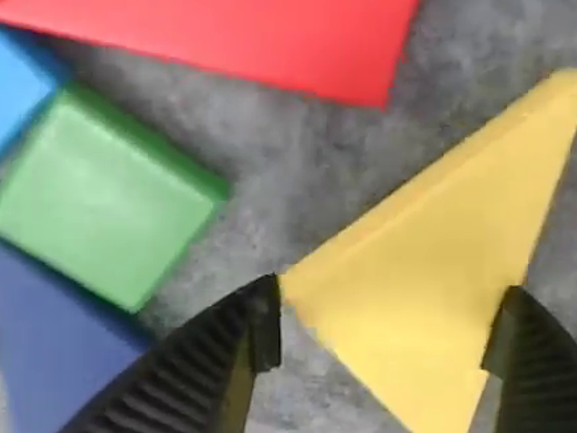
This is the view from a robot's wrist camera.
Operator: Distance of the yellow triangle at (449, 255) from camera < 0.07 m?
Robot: No.
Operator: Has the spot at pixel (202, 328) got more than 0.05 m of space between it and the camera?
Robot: Yes.
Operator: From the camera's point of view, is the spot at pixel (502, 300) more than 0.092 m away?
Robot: Yes.
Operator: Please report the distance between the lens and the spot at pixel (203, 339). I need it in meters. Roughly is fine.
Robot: Roughly 0.10 m.
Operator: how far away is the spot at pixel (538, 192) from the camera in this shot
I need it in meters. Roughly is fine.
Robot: Roughly 0.10 m.
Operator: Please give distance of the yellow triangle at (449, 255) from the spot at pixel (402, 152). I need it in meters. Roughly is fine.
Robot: Roughly 0.02 m.
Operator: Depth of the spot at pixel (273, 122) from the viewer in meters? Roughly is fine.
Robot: Roughly 0.11 m.
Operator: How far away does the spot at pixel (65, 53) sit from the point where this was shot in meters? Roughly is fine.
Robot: Roughly 0.11 m.
